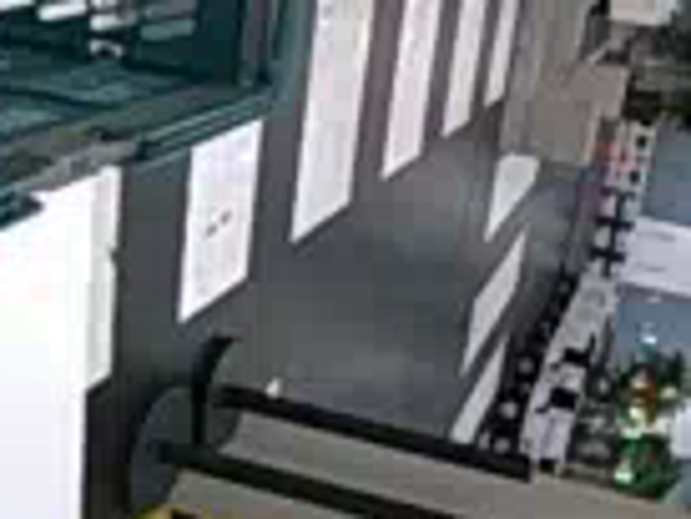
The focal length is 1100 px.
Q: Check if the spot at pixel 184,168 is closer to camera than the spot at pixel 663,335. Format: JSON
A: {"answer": true}
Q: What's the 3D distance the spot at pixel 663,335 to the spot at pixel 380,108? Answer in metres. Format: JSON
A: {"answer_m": 11.54}
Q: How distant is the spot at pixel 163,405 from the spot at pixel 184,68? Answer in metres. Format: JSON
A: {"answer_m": 2.26}
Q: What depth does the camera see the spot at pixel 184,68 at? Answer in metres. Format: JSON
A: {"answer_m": 0.48}
